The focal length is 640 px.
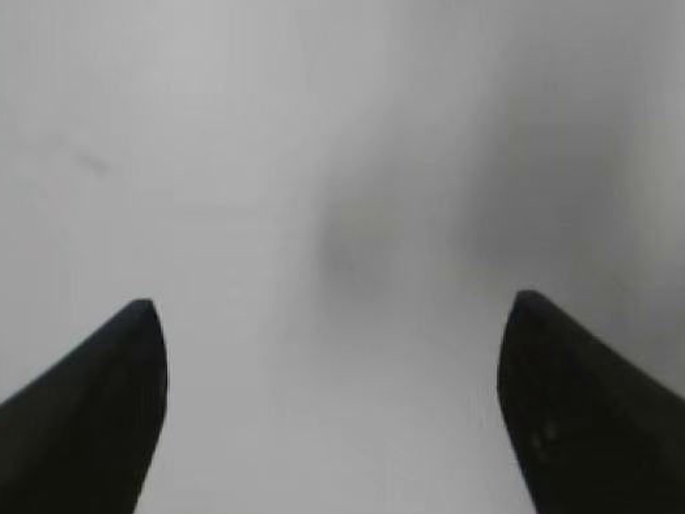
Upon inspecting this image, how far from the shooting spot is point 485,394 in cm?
23.8

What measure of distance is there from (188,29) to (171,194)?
0.05m

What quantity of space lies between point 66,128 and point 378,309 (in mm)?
118

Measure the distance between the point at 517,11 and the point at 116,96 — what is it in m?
0.12

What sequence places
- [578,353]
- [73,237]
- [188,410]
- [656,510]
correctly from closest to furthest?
[656,510], [578,353], [73,237], [188,410]

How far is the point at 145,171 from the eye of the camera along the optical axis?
0.678 ft

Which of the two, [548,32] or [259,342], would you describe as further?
[259,342]

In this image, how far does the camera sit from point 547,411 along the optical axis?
105mm

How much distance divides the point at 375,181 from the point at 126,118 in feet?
0.27

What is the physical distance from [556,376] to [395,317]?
0.415ft

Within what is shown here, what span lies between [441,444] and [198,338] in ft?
0.33

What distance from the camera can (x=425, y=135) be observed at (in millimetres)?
201

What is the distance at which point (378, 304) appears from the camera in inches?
8.84

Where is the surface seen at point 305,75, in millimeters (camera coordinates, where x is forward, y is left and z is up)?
(194, 11, 56)

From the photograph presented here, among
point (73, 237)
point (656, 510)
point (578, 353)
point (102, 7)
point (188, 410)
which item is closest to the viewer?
point (656, 510)

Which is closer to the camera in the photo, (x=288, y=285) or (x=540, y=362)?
(x=540, y=362)

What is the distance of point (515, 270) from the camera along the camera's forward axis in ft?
0.72

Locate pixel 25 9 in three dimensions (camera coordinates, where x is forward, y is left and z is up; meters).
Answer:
(0.188, 0.094, 0.073)

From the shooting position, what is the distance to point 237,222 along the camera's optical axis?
0.700ft

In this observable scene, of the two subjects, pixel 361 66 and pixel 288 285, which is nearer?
pixel 361 66

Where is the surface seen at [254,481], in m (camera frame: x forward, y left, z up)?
(0.256, 0.034, -0.087)

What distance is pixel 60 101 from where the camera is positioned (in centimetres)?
19.8

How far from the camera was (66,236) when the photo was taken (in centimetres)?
21.6
